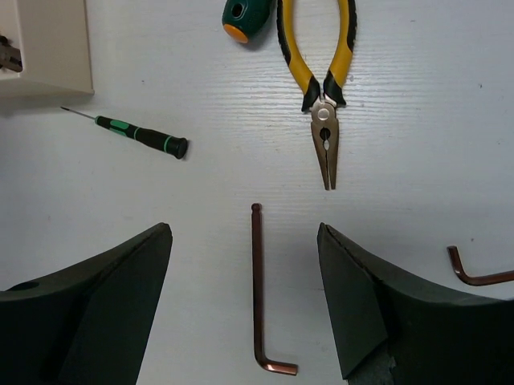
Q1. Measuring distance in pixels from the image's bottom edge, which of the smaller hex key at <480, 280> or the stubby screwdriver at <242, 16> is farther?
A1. The stubby screwdriver.

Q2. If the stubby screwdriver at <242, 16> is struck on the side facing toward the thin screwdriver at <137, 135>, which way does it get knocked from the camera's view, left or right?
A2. Right.

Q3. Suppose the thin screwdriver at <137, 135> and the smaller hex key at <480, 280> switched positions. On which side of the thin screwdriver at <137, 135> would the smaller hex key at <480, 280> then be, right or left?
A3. Left.

